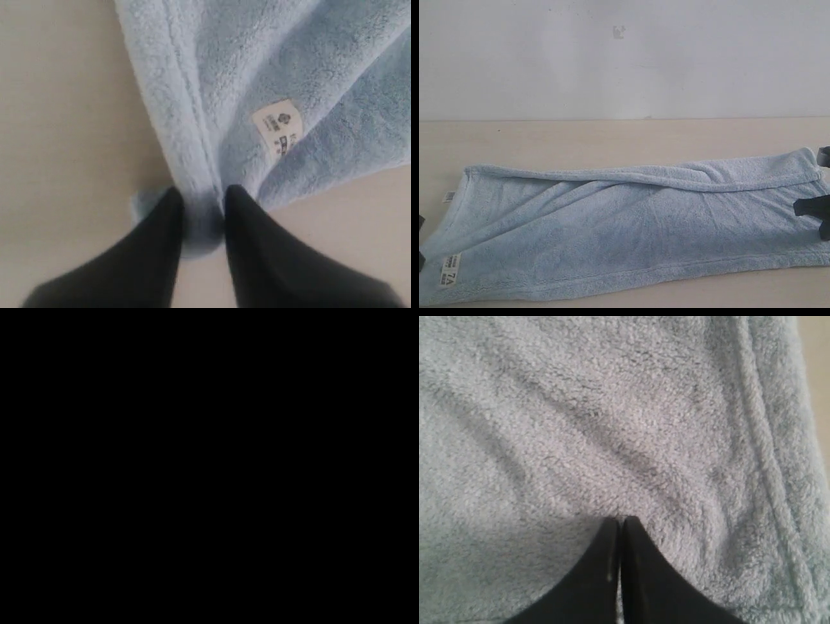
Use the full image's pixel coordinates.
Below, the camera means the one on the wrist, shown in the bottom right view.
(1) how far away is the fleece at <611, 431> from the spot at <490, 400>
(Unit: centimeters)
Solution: 5cm
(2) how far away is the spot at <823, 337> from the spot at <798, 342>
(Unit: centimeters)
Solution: 1cm
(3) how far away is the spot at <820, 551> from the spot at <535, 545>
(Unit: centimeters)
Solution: 11cm
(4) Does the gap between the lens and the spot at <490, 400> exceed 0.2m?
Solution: No
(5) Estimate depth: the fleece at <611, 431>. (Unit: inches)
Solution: 5in
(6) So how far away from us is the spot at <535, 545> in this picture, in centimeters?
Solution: 12cm
